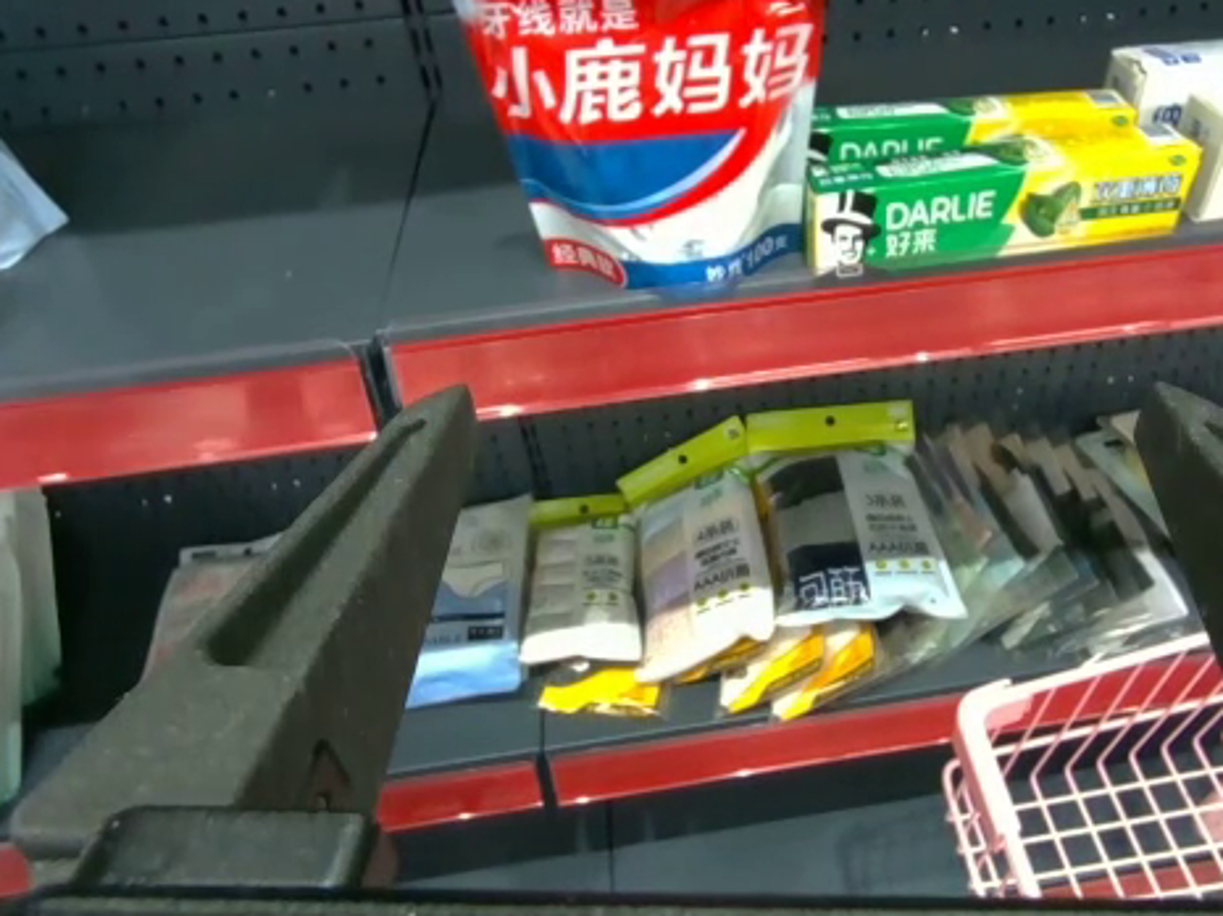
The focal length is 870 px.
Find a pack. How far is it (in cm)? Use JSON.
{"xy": [648, 67], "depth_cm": 34.8}
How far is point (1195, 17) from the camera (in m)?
0.656
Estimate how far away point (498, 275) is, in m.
0.431
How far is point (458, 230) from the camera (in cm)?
47.4
